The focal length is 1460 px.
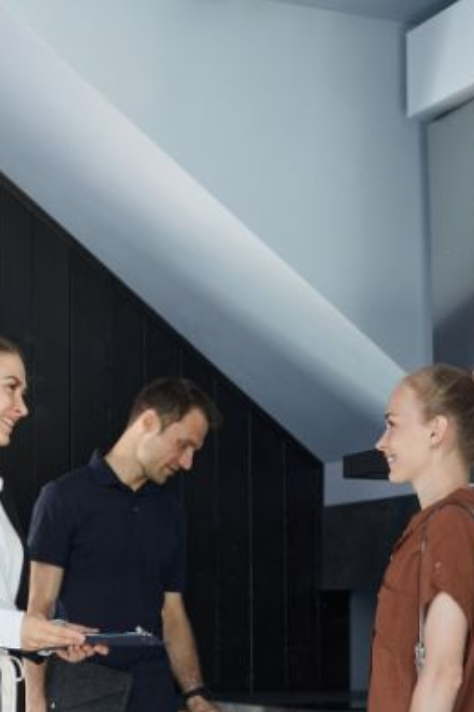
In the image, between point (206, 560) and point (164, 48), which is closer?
point (164, 48)

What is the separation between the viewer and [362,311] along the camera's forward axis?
3846 mm

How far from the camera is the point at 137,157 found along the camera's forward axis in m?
3.80

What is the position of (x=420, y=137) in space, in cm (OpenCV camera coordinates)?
(48, -58, 403)

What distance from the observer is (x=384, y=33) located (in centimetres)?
405

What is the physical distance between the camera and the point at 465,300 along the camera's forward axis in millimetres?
3726

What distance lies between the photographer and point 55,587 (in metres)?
3.62

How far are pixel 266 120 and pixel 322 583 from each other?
1.51 metres

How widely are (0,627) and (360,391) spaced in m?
1.73

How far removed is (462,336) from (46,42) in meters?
1.25

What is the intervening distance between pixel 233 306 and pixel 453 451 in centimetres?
170

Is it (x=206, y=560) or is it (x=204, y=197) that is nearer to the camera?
(x=204, y=197)

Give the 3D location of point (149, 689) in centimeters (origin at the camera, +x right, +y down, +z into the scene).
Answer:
(-22, 85, 365)

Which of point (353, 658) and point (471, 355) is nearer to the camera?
point (471, 355)

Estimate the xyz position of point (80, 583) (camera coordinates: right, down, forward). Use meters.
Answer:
(-0.39, 0.58, 3.65)

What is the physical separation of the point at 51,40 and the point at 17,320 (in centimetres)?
98

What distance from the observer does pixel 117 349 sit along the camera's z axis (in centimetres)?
444

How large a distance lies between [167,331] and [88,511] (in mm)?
994

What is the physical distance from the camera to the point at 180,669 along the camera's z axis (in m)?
3.88

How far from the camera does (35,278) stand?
172 inches

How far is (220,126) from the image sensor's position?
3770mm
